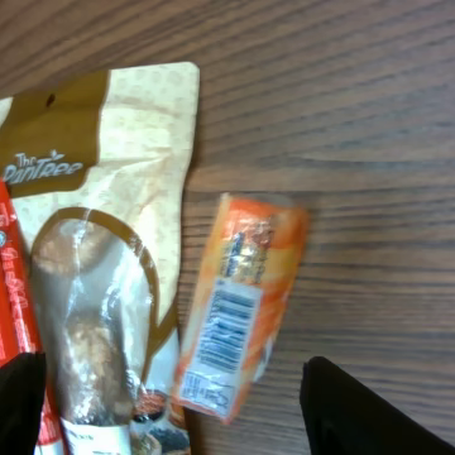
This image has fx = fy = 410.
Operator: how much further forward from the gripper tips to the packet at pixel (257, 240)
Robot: About 4.2 cm
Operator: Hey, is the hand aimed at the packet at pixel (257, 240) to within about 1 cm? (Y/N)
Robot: N
